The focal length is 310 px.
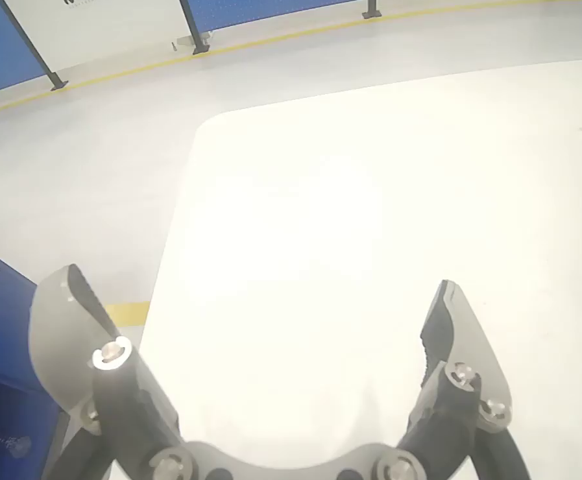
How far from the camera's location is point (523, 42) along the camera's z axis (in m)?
2.082

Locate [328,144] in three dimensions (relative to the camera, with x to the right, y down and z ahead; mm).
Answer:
(52, -133, 446)

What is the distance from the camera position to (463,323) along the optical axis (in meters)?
0.101

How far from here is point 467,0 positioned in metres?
2.673

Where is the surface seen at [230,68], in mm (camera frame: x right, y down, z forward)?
(-494, -1386, 2605)

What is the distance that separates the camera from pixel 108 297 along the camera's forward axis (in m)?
1.300

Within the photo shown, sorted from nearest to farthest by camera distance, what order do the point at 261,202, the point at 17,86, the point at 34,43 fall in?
the point at 261,202
the point at 34,43
the point at 17,86

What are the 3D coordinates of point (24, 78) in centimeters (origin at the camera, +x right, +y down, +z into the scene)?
(-258.7, -157.5, 294.8)

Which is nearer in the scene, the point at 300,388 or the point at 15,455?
the point at 300,388

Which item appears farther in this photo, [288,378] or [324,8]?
[324,8]

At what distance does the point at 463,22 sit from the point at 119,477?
322.1 centimetres

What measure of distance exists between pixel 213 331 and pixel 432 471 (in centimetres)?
25.0

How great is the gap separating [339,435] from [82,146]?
8.677ft

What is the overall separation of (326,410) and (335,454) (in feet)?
0.099

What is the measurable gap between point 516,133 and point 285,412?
1.410ft

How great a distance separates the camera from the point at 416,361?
0.235 metres

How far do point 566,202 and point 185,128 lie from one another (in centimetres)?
216.1

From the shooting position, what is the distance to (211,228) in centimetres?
37.9

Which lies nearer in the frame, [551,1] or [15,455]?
[15,455]

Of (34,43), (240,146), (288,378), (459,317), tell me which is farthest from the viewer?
(34,43)

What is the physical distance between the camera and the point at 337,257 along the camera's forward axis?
1.039ft

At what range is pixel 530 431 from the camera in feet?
0.624

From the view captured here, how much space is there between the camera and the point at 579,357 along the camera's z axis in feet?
0.708
